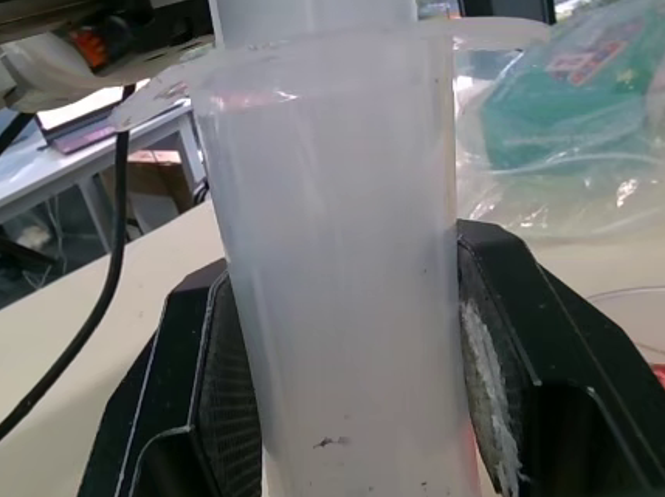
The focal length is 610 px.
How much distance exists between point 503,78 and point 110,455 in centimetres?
49.2

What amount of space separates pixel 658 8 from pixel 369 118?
0.494 meters

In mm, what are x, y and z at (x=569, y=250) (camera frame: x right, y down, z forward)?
(159, 1, 424)

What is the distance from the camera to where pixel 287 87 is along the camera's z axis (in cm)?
7.1

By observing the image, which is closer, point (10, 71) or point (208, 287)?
point (208, 287)

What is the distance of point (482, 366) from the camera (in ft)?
0.250

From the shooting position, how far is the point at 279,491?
9.0 cm

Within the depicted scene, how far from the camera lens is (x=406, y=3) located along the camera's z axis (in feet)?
0.258

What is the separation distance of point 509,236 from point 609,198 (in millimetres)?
394

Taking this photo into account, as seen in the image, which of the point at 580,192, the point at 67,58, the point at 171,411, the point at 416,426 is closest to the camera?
the point at 171,411

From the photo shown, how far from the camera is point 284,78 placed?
0.071 metres

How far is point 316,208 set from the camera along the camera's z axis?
0.243 feet

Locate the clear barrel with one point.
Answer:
[341,287]

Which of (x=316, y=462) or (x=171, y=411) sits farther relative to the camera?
(x=316, y=462)

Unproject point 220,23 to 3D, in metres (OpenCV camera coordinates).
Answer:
(-0.015, -0.030, 0.079)

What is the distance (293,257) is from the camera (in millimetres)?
76

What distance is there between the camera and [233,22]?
3.05 inches

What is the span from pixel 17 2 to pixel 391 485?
10.2 cm
